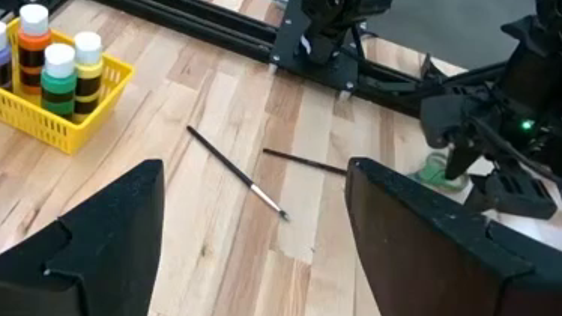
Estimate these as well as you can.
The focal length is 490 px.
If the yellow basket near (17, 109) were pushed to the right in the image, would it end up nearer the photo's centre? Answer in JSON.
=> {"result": "yes"}
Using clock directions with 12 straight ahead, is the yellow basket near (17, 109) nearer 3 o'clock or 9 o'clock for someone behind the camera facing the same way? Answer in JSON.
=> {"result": "9 o'clock"}
